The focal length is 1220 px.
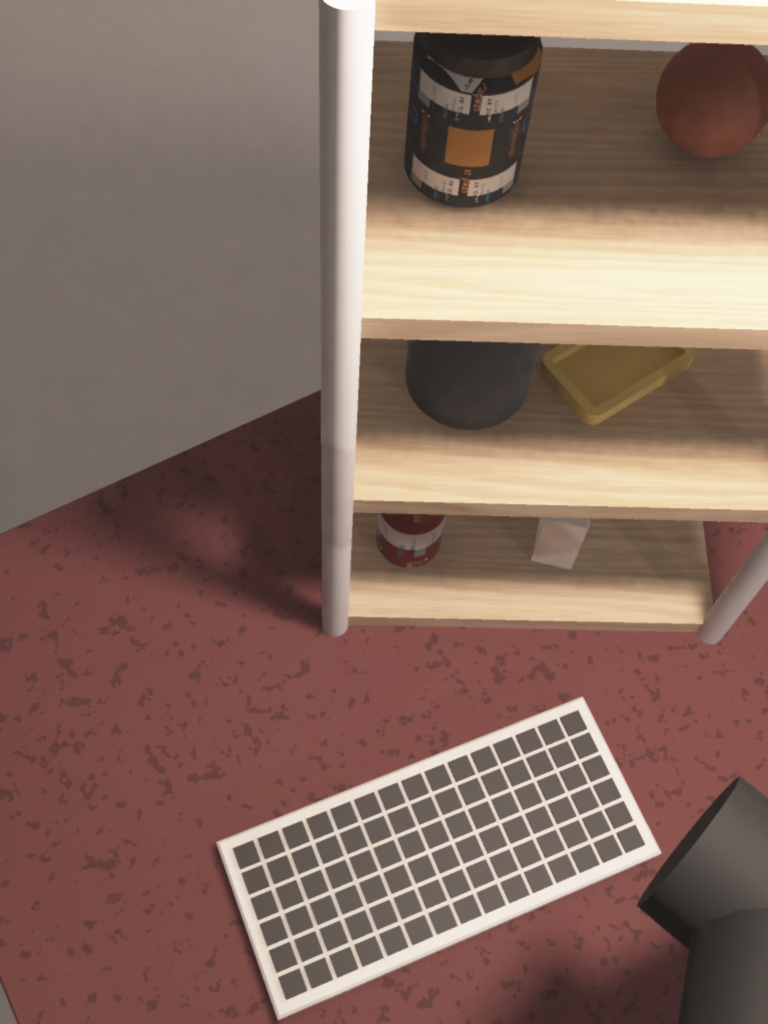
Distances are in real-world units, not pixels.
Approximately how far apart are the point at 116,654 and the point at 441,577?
0.874 ft

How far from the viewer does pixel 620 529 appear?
1.02 m

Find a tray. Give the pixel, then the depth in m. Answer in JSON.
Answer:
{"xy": [610, 375], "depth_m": 0.847}

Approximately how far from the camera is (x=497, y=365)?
0.76 m

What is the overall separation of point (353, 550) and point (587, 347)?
0.27 metres

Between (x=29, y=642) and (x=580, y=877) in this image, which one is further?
(x=29, y=642)

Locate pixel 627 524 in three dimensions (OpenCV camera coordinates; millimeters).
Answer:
(203, 10, 1022)

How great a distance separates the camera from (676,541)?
1017 millimetres

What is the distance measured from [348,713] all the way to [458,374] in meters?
0.32

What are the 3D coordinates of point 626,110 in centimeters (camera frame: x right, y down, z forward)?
(13.8, -22.8, 69.5)

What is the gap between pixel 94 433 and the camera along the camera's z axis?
1904mm

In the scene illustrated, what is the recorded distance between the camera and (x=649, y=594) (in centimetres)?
99.4

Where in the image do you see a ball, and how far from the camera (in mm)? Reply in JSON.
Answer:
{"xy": [713, 98], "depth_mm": 632}

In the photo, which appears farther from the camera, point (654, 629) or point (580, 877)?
point (654, 629)

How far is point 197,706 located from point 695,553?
42.4cm

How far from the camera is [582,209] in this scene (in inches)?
26.00

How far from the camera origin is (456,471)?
811mm

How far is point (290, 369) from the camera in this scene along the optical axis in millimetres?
1974

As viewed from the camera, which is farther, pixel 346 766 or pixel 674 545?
pixel 674 545
